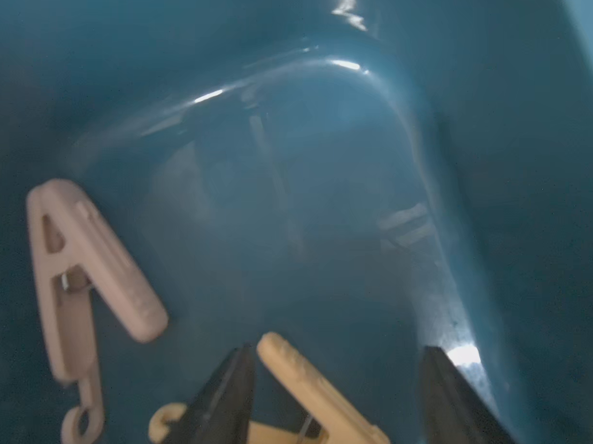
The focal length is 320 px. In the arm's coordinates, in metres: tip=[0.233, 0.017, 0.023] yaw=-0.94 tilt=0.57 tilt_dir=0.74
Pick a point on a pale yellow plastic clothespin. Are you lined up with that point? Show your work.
Pale yellow plastic clothespin: pixel (317, 395)
Spot straight below the gripper: (340, 344)
Offset right in the picture ≈ -0.006 m
Offset up in the picture ≈ -0.010 m
Picture right, in the arm's axes = (cos(yaw), sin(yaw)) = (cos(-0.94), sin(-0.94)) = (0.590, -0.808)
Picture up, in the arm's axes = (-sin(yaw), cos(yaw)) = (0.808, 0.590)
Move = offset right · picture right + offset up · picture up = -0.006 · (0.590, -0.808) + (-0.010) · (0.808, 0.590) = (-0.012, -0.001) m
Target = tip + move = (0.233, 0.017) + (-0.012, -0.001) = (0.221, 0.016) m
Distance to move = √((-0.012)² + (-0.001)²) = 0.012 m
Lined up (within 0.02 m)? 0.012 < 0.02, so yes
